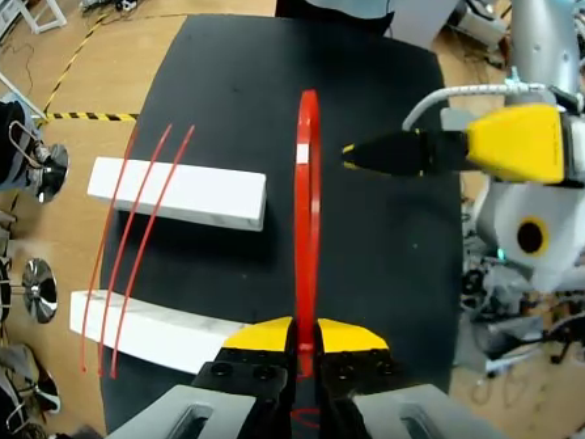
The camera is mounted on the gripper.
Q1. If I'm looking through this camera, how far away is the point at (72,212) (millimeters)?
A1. 1196 millimeters.

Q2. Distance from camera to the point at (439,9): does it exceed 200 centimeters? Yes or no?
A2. No.

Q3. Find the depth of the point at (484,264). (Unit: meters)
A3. 1.022 meters.

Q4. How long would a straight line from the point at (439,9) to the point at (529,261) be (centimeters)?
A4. 174.8 centimeters.

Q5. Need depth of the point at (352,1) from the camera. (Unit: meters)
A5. 0.507 meters.

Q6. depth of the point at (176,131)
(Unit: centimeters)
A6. 48.6 centimeters.

